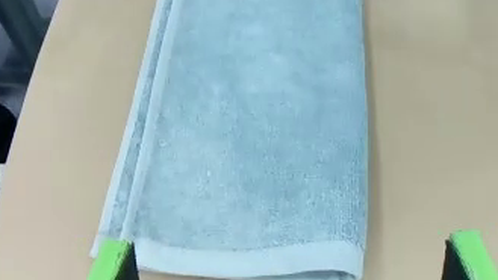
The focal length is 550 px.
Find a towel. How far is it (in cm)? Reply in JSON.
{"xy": [239, 179], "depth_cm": 36.8}
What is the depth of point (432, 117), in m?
0.40
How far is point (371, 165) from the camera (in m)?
0.38
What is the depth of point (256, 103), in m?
0.40
